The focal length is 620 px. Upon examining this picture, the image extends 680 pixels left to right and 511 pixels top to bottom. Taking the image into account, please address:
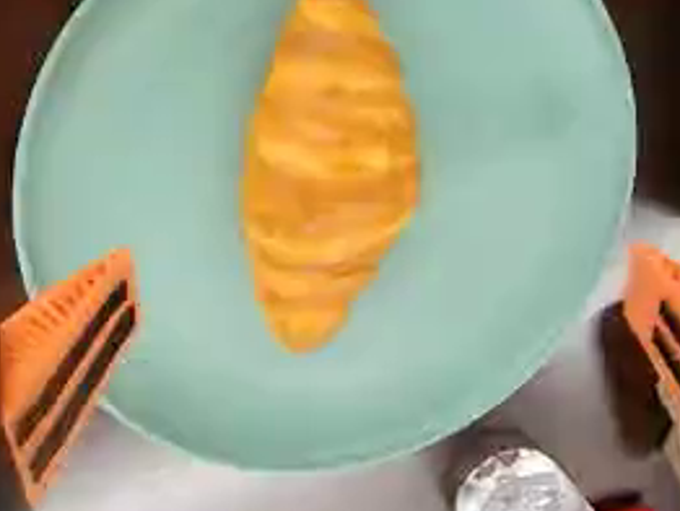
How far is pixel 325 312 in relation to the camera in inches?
10.04

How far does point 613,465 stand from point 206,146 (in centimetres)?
31.4

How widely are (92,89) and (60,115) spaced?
0.014 metres

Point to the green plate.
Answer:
(154, 309)

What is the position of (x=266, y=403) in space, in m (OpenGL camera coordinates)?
(-0.032, -0.063, -0.296)

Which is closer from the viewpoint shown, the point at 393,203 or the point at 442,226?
the point at 393,203

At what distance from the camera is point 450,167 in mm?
276

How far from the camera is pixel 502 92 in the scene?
26.6 cm

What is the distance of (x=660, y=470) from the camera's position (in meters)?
0.409

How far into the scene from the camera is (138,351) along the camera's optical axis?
26.8 cm

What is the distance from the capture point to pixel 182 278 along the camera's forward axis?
0.866 ft

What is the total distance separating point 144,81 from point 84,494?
18.4 centimetres

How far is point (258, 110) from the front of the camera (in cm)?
22.4

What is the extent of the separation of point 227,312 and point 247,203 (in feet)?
0.200

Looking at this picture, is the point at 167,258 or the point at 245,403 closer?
the point at 167,258

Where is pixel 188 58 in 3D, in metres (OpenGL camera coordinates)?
(-0.057, 0.073, -0.225)

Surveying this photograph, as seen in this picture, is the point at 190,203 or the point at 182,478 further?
the point at 182,478

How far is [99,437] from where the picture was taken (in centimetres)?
29.0

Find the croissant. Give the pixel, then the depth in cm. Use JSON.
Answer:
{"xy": [328, 162], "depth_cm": 21.6}
